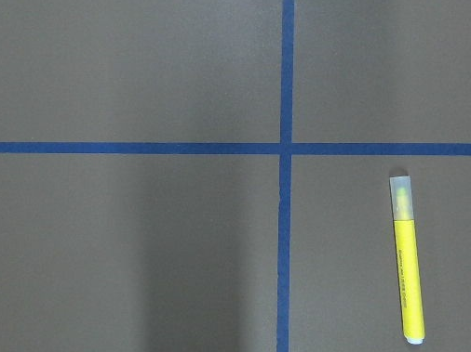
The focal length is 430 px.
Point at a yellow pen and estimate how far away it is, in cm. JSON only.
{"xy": [413, 326], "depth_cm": 34.0}
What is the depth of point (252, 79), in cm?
37.3
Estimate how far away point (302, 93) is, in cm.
36.8
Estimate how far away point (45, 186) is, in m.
0.392
